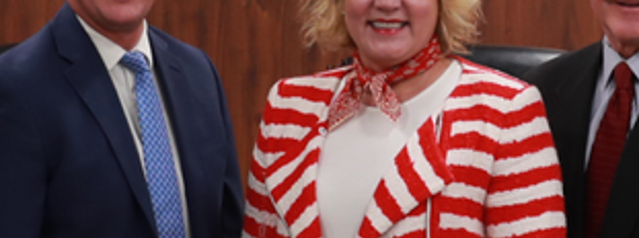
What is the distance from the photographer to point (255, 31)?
4.99m

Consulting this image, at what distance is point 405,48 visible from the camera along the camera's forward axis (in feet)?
6.72

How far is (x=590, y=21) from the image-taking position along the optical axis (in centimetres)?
495

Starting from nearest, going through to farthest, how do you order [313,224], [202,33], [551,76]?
1. [313,224]
2. [551,76]
3. [202,33]

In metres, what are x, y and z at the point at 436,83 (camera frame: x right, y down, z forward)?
(0.21, -0.07, 2.10)

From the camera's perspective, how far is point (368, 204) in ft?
6.69

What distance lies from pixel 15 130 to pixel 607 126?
1.10m

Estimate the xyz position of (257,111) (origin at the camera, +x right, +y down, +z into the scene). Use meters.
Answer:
(-0.27, -0.03, 5.06)

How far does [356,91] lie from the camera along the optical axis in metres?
2.12

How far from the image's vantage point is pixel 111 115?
2.19 metres

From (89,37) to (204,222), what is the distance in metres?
0.43

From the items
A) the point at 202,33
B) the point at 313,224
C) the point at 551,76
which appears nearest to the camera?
the point at 313,224

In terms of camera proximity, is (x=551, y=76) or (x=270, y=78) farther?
(x=270, y=78)

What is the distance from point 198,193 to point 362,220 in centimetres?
41

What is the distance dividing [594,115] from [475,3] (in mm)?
369

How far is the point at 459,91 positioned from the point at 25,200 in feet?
2.62

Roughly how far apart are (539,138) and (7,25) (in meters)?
3.47

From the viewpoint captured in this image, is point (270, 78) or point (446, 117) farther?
point (270, 78)

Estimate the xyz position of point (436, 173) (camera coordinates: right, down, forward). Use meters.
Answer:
(0.20, 0.09, 1.97)

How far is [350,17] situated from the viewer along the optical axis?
2.07 meters

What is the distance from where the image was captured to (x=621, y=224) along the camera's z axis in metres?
2.10

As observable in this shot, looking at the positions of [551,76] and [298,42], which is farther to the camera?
[298,42]

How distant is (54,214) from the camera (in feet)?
7.01
